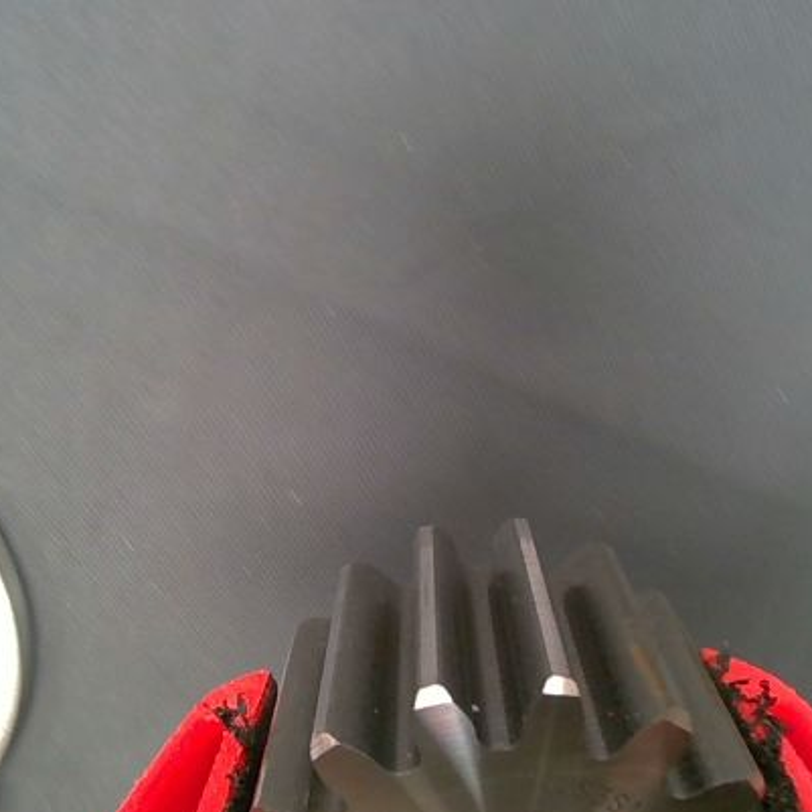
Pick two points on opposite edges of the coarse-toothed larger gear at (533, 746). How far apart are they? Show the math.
Real size: about 4.4 cm
Opposite edges: (268, 746), (744, 746)
Size in pixels = 744 - 268 = 476 px
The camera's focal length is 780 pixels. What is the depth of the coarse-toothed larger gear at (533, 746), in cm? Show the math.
Depth = focal length * real size / size in pixels = 780 * 4.4 / 476 = 7.2 cm
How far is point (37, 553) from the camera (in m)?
0.171
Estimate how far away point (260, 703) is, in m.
0.082
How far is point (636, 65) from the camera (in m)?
0.154
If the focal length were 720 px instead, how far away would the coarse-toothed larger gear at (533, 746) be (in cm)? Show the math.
Depth = focal length * real size / size in pixels = 720 * 4.4 / 476 = 6.7 cm
